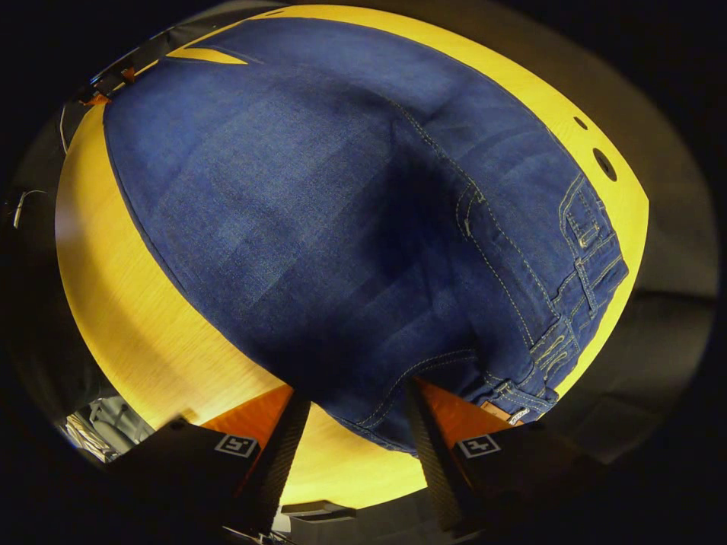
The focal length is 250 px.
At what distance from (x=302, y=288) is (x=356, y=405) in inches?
3.24

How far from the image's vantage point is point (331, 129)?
0.12m

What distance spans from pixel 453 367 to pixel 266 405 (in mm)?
103

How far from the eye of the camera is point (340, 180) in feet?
0.41

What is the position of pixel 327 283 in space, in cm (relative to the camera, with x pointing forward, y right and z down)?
(12.3, -1.8, 0.6)

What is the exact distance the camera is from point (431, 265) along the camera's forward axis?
12.8 centimetres

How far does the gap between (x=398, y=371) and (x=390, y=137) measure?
155mm

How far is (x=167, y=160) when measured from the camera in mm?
115

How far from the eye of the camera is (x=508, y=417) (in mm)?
114

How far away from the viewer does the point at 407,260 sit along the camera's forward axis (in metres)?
0.13

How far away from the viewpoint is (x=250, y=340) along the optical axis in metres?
0.12

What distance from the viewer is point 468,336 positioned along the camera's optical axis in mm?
125

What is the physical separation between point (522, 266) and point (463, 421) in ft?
0.35

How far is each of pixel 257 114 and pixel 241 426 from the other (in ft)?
0.66

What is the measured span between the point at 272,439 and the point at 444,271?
0.12 meters

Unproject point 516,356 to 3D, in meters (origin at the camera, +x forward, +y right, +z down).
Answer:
(0.120, 0.094, 0.057)

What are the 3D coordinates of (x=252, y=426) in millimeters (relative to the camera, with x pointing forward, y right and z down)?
(74, -46, 73)

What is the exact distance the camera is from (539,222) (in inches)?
5.28
